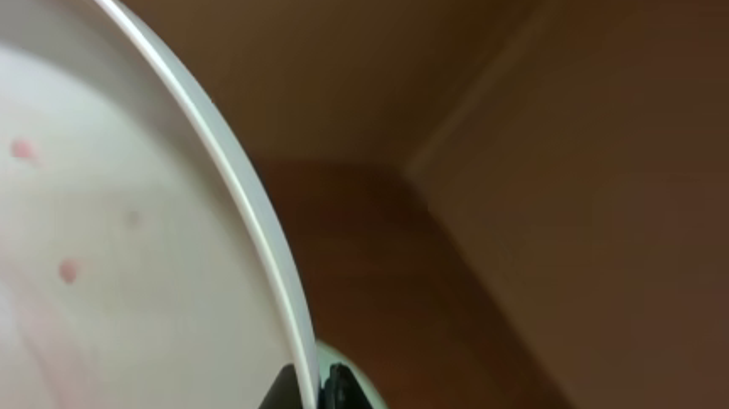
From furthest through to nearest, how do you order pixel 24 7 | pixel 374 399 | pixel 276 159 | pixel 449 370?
pixel 276 159 → pixel 449 370 → pixel 374 399 → pixel 24 7

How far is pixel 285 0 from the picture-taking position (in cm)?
55.4

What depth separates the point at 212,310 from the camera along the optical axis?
11.7 cm

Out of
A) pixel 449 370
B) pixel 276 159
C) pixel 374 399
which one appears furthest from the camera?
pixel 276 159

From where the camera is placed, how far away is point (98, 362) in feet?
0.406

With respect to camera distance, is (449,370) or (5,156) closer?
(5,156)

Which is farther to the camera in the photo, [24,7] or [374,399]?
[374,399]

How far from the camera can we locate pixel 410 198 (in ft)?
2.797

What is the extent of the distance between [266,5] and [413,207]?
1.298ft

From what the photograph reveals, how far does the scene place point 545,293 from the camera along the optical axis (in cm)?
76.0

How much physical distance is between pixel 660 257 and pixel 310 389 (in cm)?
69.3

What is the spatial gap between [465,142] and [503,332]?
278mm

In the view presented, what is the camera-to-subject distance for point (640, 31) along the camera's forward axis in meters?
0.685

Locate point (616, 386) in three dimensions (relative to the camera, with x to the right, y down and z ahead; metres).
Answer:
(0.306, 0.222, 0.703)

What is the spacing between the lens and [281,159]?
0.723m

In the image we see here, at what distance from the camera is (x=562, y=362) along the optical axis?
0.740m

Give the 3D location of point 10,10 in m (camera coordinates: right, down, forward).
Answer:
(-0.075, -0.041, 0.109)

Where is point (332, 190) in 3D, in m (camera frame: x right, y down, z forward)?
(-0.045, -0.020, 0.741)

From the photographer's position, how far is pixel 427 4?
66.0 centimetres

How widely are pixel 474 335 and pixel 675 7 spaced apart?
1.484 feet

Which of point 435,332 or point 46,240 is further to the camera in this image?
point 435,332

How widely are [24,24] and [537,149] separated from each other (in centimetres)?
72.8

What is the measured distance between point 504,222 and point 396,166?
190 mm
